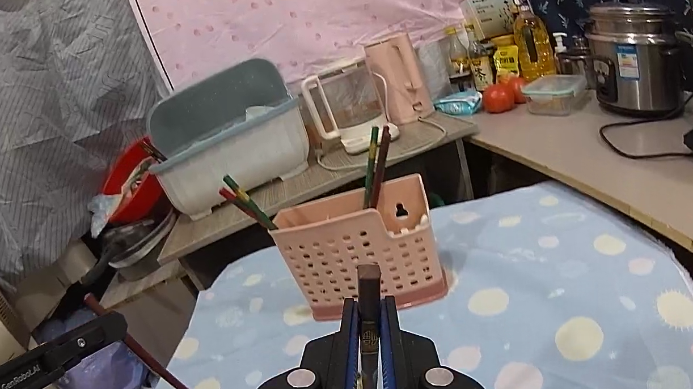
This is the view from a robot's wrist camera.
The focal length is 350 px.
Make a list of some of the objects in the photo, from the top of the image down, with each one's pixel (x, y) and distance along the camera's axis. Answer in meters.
silver rice cooker: [634, 47]; 0.506 m
cooking oil bottle: [536, 59]; 0.846 m
red tomato: [515, 83]; 0.875 m
clear plastic food container: [547, 95]; 0.711 m
pink electric kettle: [406, 97]; 0.903 m
red tomato: [497, 98]; 0.855 m
glass kettle: [343, 102]; 0.993 m
pink plastic utensil holder: [322, 243]; 0.398 m

